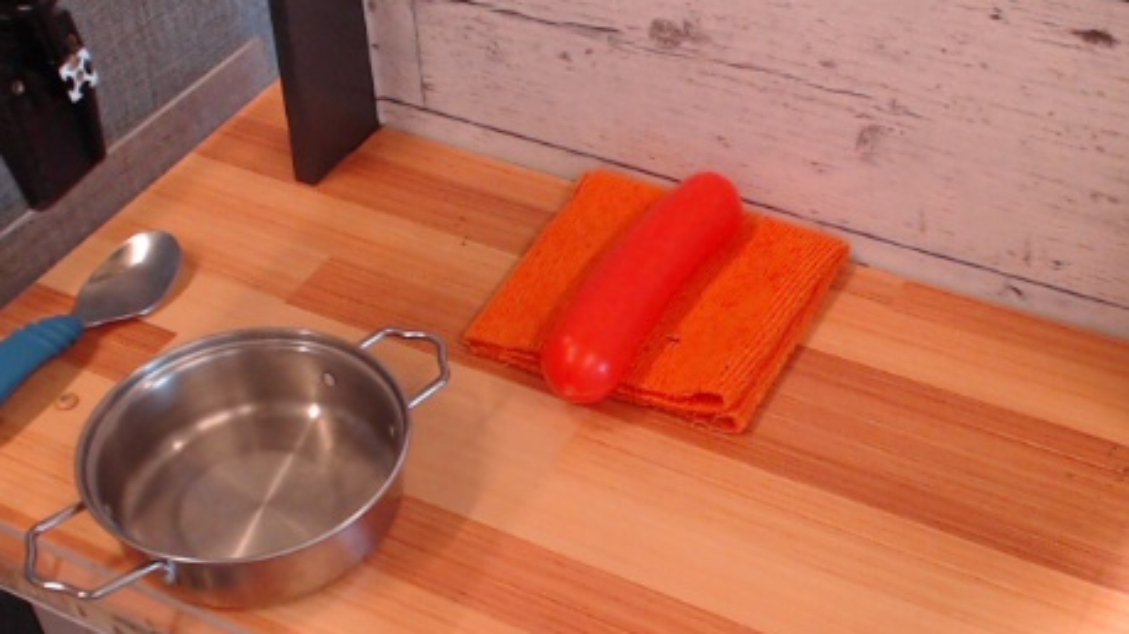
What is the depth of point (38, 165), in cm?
38.8
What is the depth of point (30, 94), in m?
0.37
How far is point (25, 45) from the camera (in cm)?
36.8
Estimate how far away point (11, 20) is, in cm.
36.7
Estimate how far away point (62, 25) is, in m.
0.38
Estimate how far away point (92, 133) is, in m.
0.41
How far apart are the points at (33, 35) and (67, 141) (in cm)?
4.4
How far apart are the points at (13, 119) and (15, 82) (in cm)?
1.0
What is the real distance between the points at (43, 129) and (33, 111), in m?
0.02
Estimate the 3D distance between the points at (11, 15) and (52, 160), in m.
0.04
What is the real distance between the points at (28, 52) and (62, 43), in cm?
0.9
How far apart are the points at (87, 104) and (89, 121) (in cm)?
0.6
